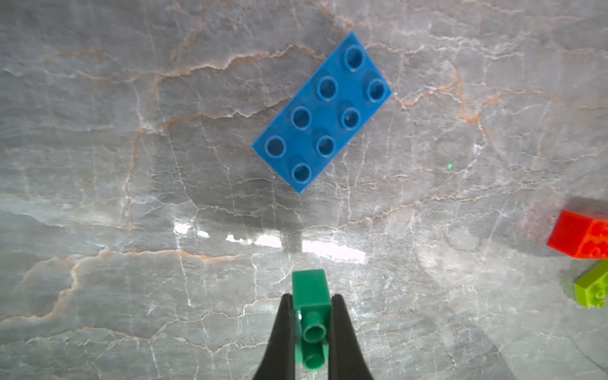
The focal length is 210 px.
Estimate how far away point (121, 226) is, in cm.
10.8
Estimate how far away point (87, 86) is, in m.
0.090
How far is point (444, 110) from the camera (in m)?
0.127
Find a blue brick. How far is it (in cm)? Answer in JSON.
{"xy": [345, 92], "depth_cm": 9.4}
